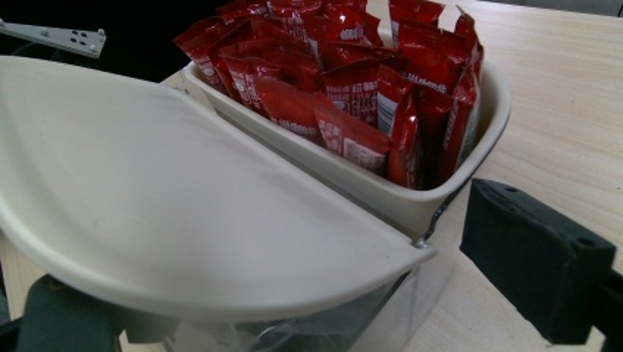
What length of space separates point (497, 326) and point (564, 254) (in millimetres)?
151

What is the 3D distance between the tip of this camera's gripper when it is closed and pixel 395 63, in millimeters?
56

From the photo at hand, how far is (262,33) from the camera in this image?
15.3 cm

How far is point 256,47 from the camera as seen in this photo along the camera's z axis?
144 millimetres

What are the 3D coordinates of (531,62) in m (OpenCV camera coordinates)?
(0.221, -0.114, 0.319)

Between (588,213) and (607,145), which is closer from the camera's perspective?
(588,213)

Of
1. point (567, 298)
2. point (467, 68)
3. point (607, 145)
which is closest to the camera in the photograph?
point (567, 298)

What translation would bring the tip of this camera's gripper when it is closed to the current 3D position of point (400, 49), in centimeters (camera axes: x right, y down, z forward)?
(2.6, -5.5, 1.1)

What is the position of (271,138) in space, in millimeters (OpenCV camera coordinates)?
(-15, -14, 118)

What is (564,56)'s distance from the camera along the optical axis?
313 millimetres

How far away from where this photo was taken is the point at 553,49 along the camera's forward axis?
32.4 centimetres

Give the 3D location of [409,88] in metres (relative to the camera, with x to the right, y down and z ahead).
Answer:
(0.032, -0.029, 0.105)

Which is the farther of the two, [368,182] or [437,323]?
[437,323]

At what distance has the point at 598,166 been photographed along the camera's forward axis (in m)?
0.232

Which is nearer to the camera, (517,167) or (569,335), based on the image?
(569,335)

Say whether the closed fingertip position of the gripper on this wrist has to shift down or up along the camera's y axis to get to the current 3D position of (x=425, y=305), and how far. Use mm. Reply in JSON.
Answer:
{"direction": "down", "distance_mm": 75}

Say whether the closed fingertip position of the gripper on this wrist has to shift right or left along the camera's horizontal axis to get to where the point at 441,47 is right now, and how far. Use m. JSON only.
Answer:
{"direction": "right", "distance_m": 0.037}

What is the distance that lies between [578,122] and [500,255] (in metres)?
0.259

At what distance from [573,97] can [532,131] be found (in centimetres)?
5.6

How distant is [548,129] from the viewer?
26.2 centimetres

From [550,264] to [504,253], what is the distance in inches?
0.44

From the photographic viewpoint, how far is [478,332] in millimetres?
184

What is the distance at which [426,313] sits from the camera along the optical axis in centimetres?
19.6

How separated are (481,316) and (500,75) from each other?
14.4 cm

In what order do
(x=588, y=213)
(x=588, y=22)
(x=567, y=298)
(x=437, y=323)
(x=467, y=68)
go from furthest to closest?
(x=588, y=22) > (x=588, y=213) > (x=437, y=323) > (x=467, y=68) > (x=567, y=298)

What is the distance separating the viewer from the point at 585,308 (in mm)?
65
